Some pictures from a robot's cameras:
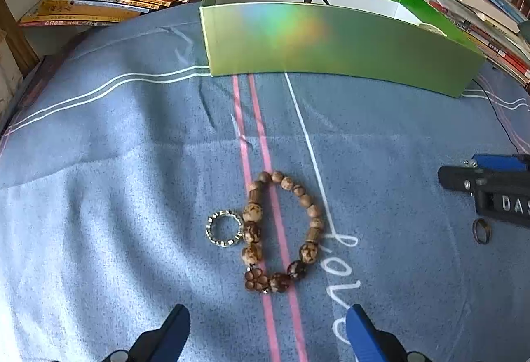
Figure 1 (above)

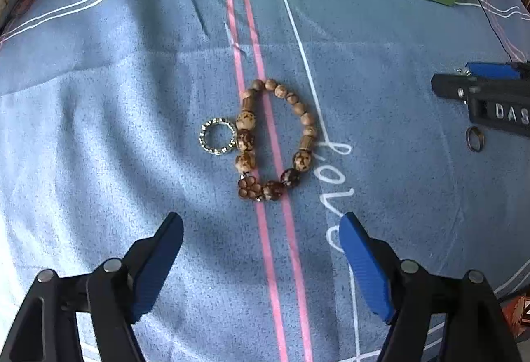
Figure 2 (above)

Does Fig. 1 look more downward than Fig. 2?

No.

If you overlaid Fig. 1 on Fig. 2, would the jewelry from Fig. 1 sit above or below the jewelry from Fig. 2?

Below.

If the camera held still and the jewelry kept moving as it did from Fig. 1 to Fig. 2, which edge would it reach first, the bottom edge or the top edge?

The top edge.

